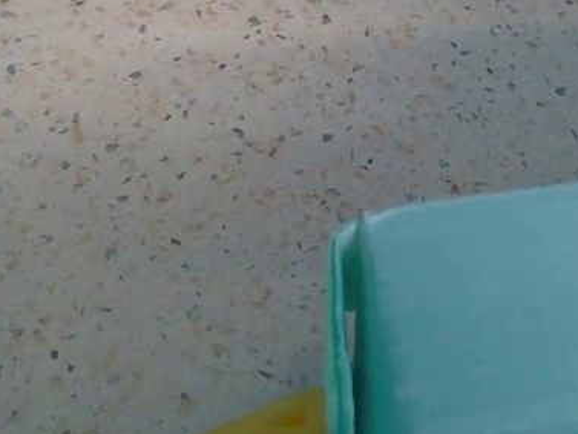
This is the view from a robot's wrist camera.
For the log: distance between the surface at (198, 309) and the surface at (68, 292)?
About 3 centimeters
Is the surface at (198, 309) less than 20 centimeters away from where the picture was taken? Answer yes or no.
Yes
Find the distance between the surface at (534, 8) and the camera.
About 19 centimeters
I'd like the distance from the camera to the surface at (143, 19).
About 19 centimeters
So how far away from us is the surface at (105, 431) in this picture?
About 15 centimeters
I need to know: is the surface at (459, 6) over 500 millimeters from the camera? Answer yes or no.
No
